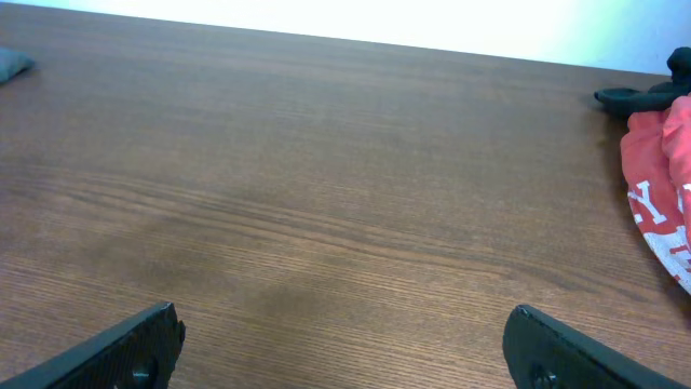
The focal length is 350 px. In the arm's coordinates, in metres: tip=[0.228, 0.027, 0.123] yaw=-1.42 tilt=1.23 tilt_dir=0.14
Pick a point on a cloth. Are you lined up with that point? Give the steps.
Cloth: pixel (655, 142)
Going straight down, the gripper lands: below the image
Gap right in the image ≈ 0.306 m
Gap up in the image ≈ 0.235 m
Image right, in the arm's axes = (cos(yaw), sin(yaw)) = (cos(-1.42), sin(-1.42)) = (0.150, -0.989)
Image up, in the arm's axes = (-sin(yaw), cos(yaw)) = (0.989, 0.150)
Move = gap right × image right + gap up × image up = 0.306 × (0.150, -0.989) + 0.235 × (0.989, 0.150) = (0.278, -0.267) m
New position = tip + move = (0.228, 0.027) + (0.278, -0.267) = (0.506, -0.240) m
Length of the move = √(0.278² + (-0.267)²) = 0.385 m
Lined up (within 0.02 m)? 0.385 ≥ 0.02, so no
